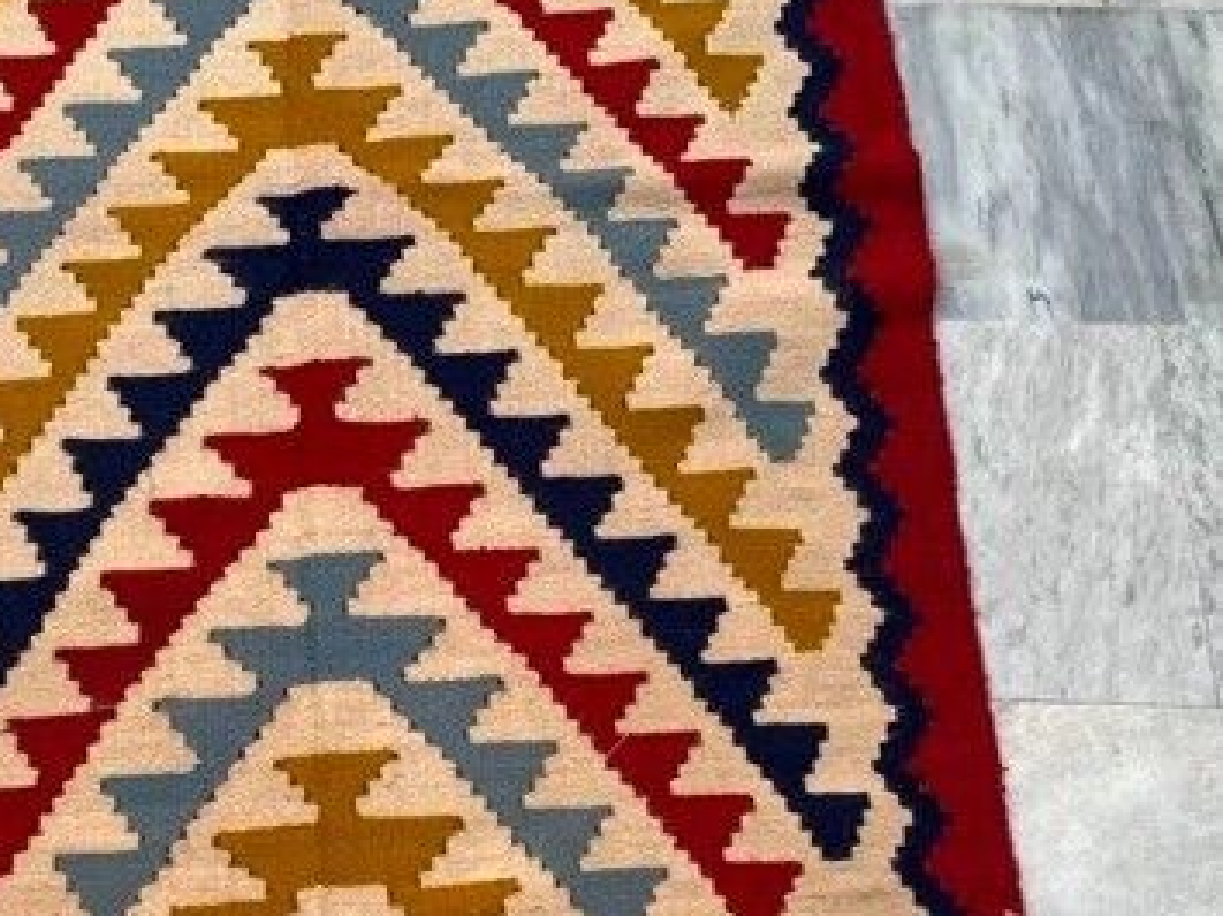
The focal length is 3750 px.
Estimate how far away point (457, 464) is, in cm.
255.7
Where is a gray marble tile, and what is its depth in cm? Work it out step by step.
Pixel: (1076, 513)
Opposite edges: (1031, 326), (1121, 703)
Size in the image = sqrt((1121 - 1031)**2 + (703 - 326)**2) = 388 px
Real size ~ 26.1 cm
Depth = focal length * real size / size in the image = 3750 * 26.1 / 388 = 252.3 cm
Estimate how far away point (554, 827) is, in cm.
243.7
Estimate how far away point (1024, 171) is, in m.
2.67
